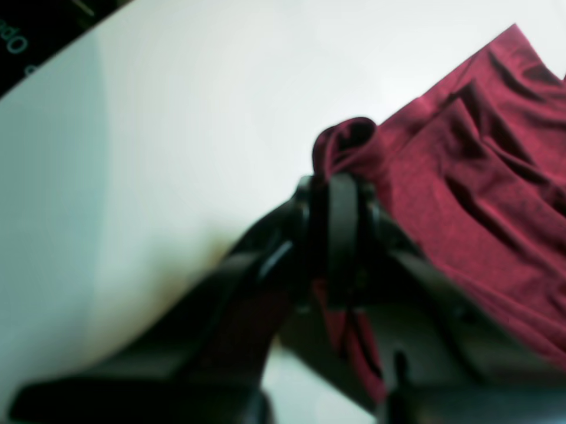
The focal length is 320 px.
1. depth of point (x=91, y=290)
about 18.4 cm
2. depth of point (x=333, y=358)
about 18.2 cm
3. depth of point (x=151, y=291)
about 18.6 cm
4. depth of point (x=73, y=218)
about 19.4 cm
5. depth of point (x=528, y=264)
about 20.7 cm
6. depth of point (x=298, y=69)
about 23.6 cm
